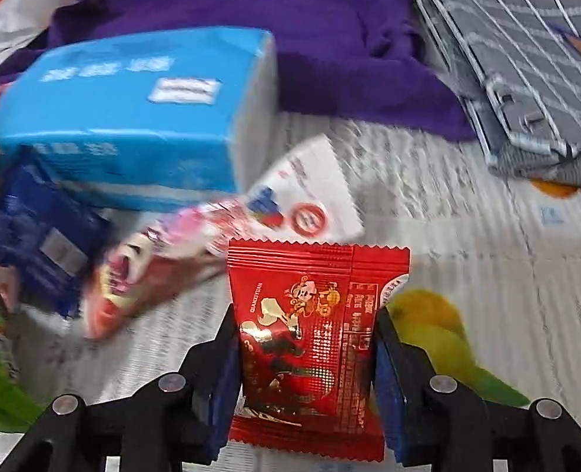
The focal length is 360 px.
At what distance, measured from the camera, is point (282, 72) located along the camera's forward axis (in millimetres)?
189

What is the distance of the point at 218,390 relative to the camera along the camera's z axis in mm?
79

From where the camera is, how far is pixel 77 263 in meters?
0.14

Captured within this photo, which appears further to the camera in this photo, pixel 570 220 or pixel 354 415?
pixel 570 220

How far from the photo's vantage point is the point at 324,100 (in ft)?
0.65

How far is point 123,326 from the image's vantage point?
140mm

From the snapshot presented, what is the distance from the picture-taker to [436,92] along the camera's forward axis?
0.606 ft

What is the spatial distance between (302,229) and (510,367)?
10.4cm

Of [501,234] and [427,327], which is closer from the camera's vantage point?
[427,327]

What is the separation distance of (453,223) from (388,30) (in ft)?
0.44

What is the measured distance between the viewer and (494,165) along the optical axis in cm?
17.5

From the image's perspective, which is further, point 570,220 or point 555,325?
point 570,220

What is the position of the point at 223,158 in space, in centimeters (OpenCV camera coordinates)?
(-2.4, -2.8, 12.8)

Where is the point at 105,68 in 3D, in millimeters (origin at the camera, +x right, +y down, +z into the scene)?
(-90, -78, 143)

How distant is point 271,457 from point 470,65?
23.3 cm

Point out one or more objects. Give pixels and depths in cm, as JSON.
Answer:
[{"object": "blue tissue pack", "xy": [123, 117], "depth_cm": 12.6}, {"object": "small red candy packet", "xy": [309, 346], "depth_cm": 10.0}, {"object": "grey checked folded bag", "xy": [553, 58], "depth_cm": 22.2}, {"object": "blue packet", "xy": [41, 241], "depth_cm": 12.8}]

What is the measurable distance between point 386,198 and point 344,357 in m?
0.10

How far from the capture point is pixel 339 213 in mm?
135
